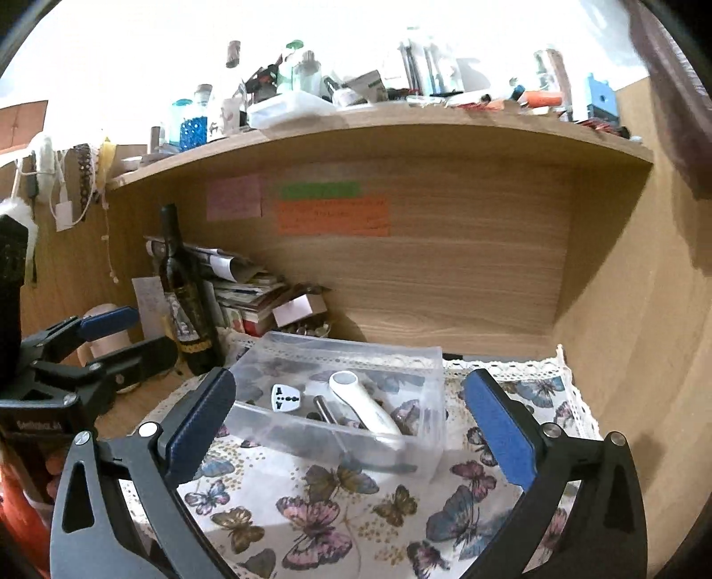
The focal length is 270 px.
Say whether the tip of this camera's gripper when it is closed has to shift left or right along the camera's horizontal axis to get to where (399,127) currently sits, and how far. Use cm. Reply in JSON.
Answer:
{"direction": "right", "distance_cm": 4.2}

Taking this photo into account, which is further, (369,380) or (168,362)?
(369,380)

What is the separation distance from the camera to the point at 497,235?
0.388 m

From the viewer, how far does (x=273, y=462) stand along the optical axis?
262 mm

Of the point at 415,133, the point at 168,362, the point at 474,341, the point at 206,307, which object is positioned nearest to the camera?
the point at 168,362

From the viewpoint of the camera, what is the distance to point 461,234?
1.332 feet

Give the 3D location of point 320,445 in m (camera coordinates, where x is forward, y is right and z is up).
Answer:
(0.250, -0.029, -0.153)

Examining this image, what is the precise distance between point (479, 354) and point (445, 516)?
33.1 cm

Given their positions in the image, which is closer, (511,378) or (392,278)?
(511,378)

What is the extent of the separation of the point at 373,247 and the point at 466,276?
0.165 metres

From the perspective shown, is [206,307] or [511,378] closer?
[511,378]

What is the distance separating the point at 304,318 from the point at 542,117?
43.3 cm

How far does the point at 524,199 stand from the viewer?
0.351m

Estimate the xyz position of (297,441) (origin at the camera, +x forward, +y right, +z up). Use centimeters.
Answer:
(25.7, -5.5, -15.3)

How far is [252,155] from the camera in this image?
0.979 feet

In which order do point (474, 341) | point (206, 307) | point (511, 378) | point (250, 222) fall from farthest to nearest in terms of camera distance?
point (250, 222)
point (474, 341)
point (206, 307)
point (511, 378)

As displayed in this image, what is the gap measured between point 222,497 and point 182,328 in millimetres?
272

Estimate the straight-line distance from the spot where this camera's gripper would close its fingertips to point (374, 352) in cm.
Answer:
25.4

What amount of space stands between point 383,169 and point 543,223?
10.97 inches

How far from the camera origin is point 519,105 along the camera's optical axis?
157 mm

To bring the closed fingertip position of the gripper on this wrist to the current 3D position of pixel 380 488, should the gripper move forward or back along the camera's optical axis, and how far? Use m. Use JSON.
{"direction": "forward", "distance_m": 0.100}

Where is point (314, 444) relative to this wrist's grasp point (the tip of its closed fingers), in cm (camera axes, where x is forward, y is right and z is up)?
(12.2, -3.7, -11.6)

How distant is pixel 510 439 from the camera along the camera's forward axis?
6.8 centimetres

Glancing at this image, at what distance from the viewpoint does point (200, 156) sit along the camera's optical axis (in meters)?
0.247

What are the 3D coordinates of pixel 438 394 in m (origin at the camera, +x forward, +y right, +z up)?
(0.266, 0.095, -0.105)

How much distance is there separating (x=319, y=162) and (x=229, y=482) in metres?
0.477

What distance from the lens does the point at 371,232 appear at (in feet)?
1.470
